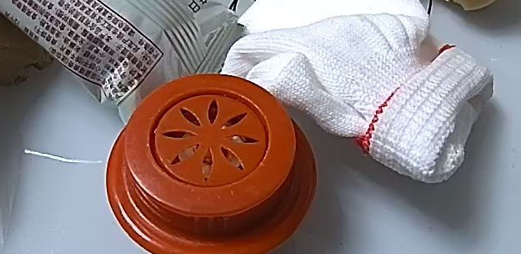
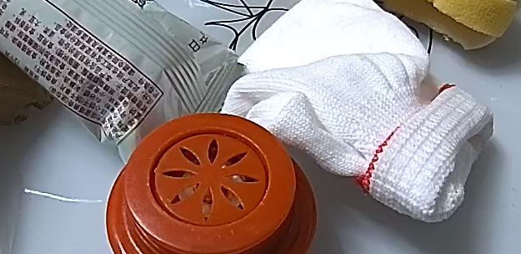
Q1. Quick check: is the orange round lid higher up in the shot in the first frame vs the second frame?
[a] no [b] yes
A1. [b] yes

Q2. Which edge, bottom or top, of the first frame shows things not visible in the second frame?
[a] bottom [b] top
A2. [a] bottom

